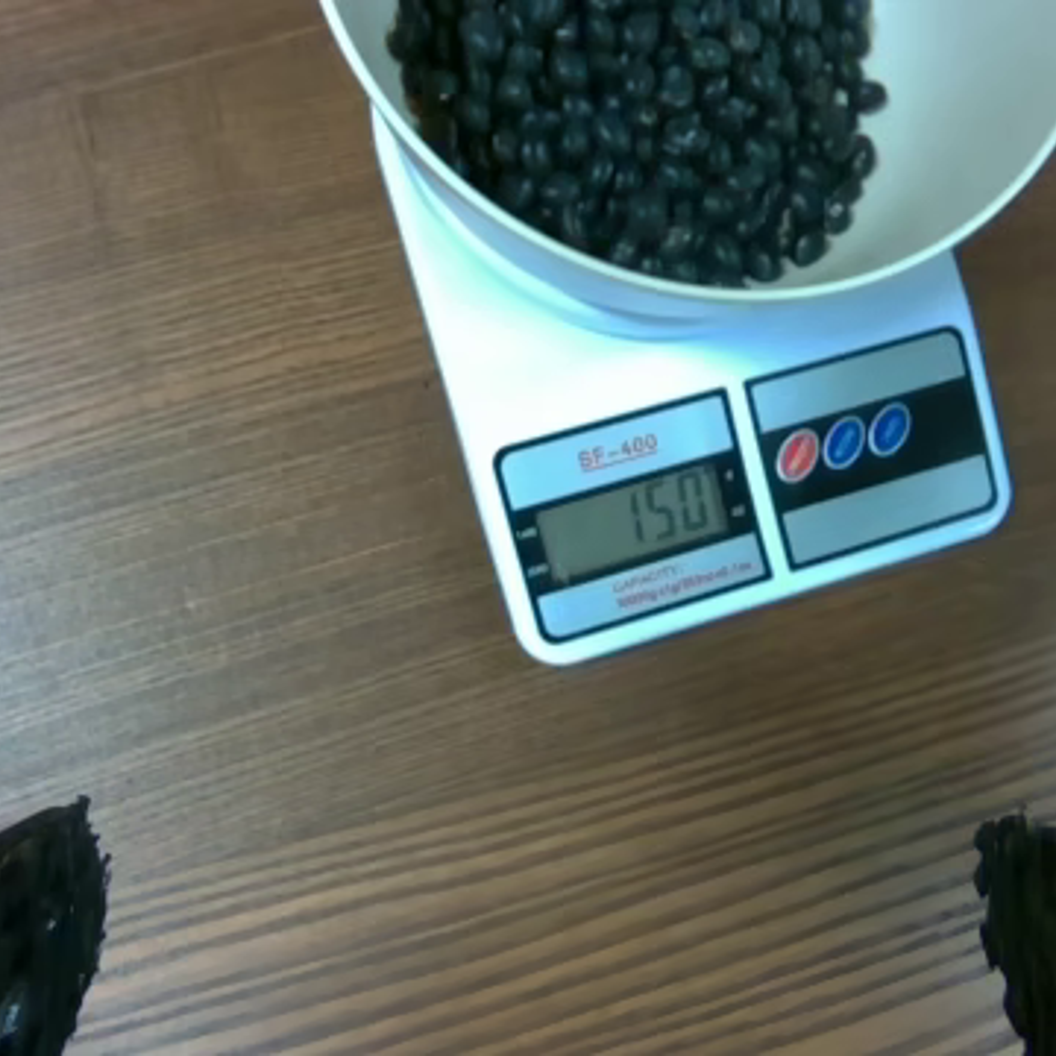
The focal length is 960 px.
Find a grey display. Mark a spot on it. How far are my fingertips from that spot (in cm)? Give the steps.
Where the fingertips would meet: pixel (556, 867), depth ≈ 9.5 cm
Grey display: pixel (658, 514), depth ≈ 26.3 cm
Forward = object depth - fingertip depth = 26.3 - 9.5 = 16.8 cm
Right of the fingertips ≈ 2.6 cm
Down from the fingertips ≈ -3.8 cm
Total distance = √(forward² + right² + down²) = √(16.8² + 2.6² + (-3.8)²) = 17.4 cm
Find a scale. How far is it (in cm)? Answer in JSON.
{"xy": [723, 467], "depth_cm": 26.5}
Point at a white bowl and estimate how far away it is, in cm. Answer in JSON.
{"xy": [984, 63], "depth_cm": 22.4}
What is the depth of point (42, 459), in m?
0.26
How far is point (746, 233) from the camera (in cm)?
23.4
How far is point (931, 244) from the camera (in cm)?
18.9
